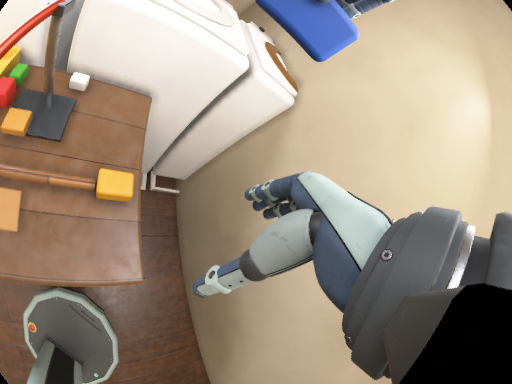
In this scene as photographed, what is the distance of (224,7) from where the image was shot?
506 mm

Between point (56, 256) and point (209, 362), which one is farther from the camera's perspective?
point (209, 362)

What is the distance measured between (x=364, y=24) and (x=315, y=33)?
0.881 m

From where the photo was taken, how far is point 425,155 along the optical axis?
1.304 ft

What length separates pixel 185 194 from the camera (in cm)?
125.5

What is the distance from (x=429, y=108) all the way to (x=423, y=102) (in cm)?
2.9

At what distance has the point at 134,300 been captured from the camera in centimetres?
86.1

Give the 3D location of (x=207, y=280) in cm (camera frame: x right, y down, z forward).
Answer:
(-2.9, 5.4, 10.4)

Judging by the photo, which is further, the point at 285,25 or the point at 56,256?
the point at 56,256

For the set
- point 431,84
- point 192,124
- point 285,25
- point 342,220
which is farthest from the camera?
point 192,124

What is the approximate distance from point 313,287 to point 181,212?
1.018 meters

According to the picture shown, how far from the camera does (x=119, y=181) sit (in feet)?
1.131

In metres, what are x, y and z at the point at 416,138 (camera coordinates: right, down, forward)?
(0.495, -0.165, 0.418)

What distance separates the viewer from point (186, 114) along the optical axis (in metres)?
0.685

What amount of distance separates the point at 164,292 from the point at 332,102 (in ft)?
4.638

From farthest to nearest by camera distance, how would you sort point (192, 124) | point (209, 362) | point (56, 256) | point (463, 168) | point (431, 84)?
point (209, 362), point (192, 124), point (431, 84), point (463, 168), point (56, 256)

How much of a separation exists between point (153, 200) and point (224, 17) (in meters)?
1.181

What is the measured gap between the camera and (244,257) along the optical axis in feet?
0.309

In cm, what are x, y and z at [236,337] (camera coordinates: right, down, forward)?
(-10.4, 77.9, 79.8)

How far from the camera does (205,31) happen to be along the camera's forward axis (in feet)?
1.280

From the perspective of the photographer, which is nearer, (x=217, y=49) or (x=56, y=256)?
(x=56, y=256)

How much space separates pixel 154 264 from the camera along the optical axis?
3.474 feet

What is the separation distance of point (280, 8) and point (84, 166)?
1.619 ft
